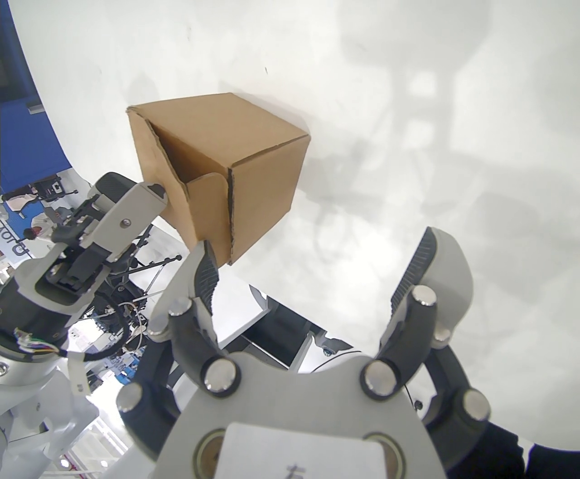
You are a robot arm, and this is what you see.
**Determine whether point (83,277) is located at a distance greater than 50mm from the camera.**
Yes

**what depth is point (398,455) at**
43mm

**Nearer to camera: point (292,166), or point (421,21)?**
Point (421,21)

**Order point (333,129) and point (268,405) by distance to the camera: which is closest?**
Point (268,405)

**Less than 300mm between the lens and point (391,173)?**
Yes

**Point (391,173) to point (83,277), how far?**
199mm

